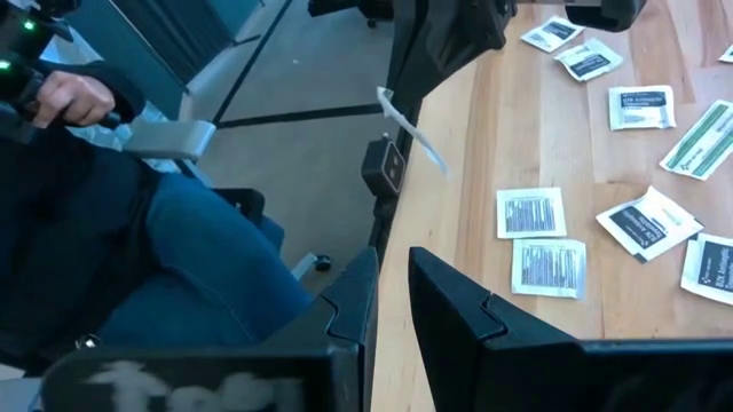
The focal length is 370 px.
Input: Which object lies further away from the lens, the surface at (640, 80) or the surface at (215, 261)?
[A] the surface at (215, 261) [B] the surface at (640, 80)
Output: [A] the surface at (215, 261)
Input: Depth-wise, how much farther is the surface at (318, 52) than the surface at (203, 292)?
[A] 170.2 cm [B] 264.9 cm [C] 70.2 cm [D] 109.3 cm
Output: [A] 170.2 cm
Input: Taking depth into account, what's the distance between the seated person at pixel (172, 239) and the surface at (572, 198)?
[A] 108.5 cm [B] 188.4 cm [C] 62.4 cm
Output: [C] 62.4 cm
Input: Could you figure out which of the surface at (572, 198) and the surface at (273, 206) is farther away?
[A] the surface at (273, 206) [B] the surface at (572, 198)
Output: [A] the surface at (273, 206)
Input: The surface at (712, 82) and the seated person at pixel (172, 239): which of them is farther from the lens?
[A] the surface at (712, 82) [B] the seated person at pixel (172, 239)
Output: [B] the seated person at pixel (172, 239)
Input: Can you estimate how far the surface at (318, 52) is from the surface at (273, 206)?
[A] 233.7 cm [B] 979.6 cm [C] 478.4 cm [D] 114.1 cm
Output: [D] 114.1 cm
